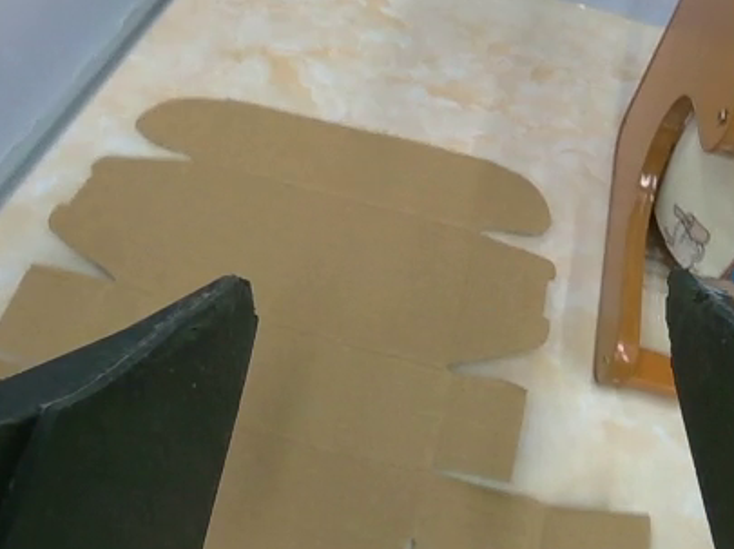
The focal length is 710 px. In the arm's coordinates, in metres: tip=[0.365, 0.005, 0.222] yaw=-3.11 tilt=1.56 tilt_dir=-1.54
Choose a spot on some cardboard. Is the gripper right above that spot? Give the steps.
Cardboard: pixel (352, 526)
Going straight down, the gripper lands at: (387, 541)
Gap right in the image ≈ -0.016 m
Gap up in the image ≈ 0.006 m
Image right, in the arm's axes = (cos(yaw), sin(yaw)) = (cos(-3.11), sin(-3.11)) = (-1.000, -0.032)
Image up, in the arm's axes = (-sin(yaw), cos(yaw)) = (0.032, -1.000)
Move = gap right × image right + gap up × image up = -0.016 × (-1.000, -0.032) + 0.006 × (0.032, -1.000) = (0.016, -0.005) m
Goal = tip + move = (0.365, 0.005) + (0.016, -0.005) = (0.381, 0.000) m
Distance to move = √(0.016² + (-0.005)²) = 0.017 m
Lined up (within 0.02 m)? 0.017 < 0.02, so yes
